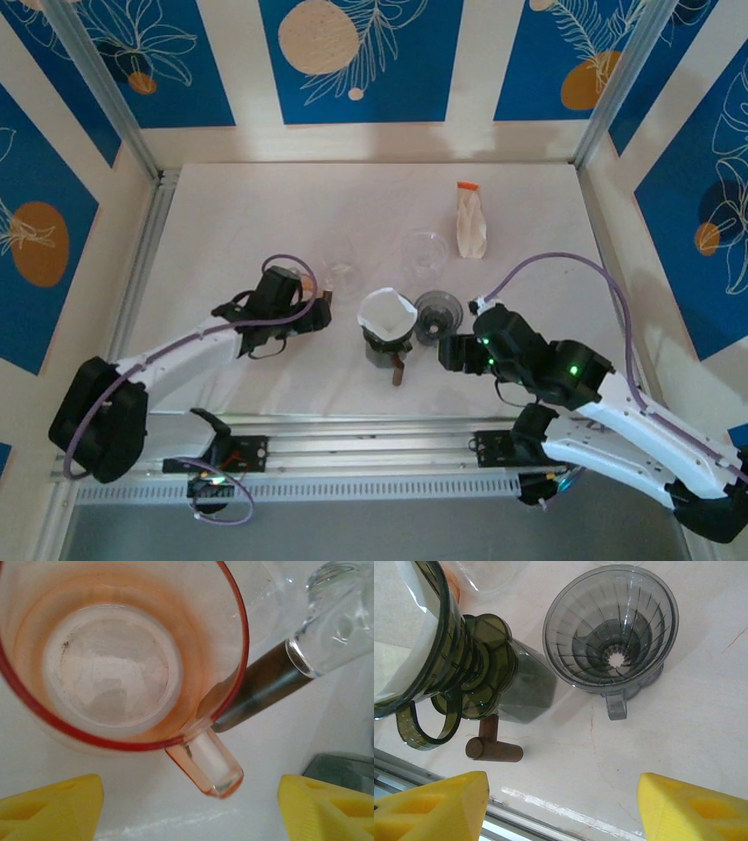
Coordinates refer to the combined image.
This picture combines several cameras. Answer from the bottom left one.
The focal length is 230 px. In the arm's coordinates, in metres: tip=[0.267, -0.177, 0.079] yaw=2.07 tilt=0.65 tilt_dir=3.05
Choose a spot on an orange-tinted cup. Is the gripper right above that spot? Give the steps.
Orange-tinted cup: at (111, 648)
Where the gripper would land: (153, 760)
Error right in the image ≈ -0.028 m
Error up in the image ≈ 0.072 m
Image right, in the arm's axes = (cos(yaw), sin(yaw)) = (cos(2.07), sin(2.07)) = (-0.479, 0.878)
Image up, in the arm's axes = (-sin(yaw), cos(yaw)) = (-0.878, -0.479)
Move = error right × image right + error up × image up = -0.028 × (-0.479, 0.878) + 0.072 × (-0.878, -0.479) = (-0.050, -0.059) m
Target = tip + move = (0.267, -0.177) + (-0.050, -0.059) = (0.217, -0.236) m
Length of the move = √((-0.050)² + (-0.059)²) = 0.077 m
Lined up (within 0.02 m)? 0.077 ≥ 0.02, so no
